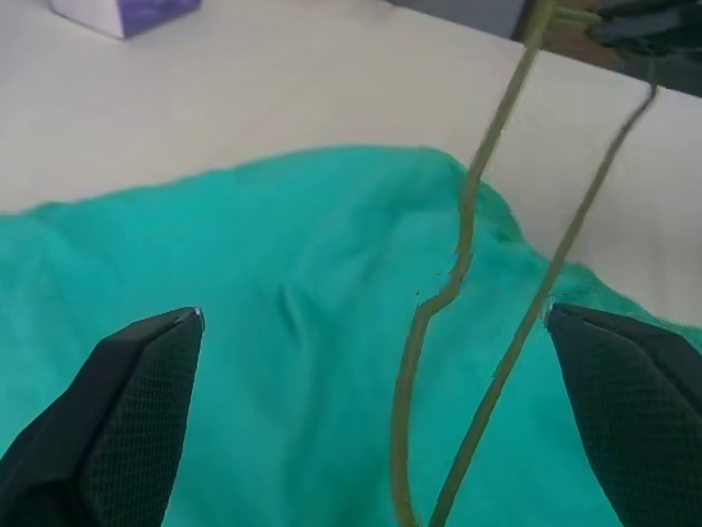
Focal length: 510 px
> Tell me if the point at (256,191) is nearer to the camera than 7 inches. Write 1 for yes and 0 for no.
0
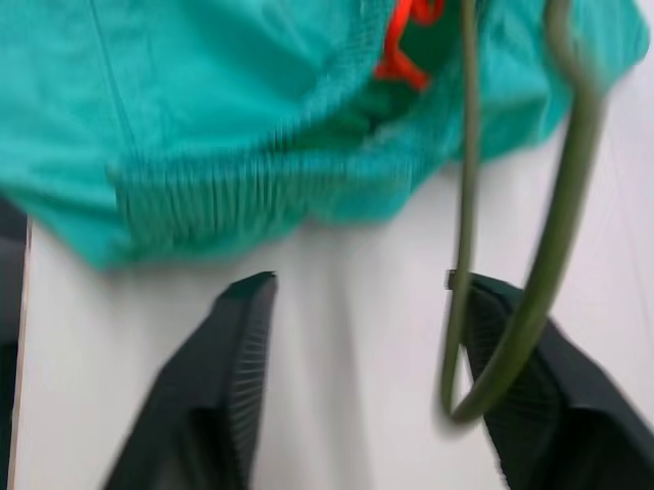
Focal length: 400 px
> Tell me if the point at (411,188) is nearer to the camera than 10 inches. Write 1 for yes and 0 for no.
1
